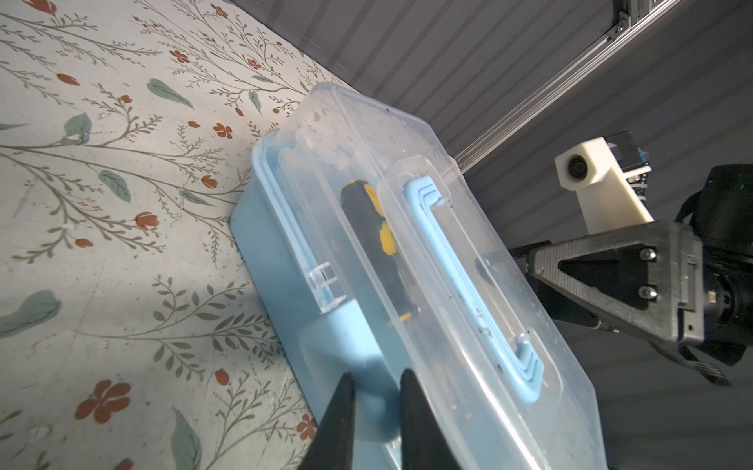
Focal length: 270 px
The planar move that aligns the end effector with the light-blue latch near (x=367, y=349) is 0.003 meters left and 0.003 meters up.
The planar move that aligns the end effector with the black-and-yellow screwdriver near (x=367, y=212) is 0.003 meters left and 0.040 meters up.
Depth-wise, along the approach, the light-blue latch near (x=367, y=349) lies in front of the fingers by 0.013 meters.
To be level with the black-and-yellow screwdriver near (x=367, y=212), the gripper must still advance 0.056 meters.
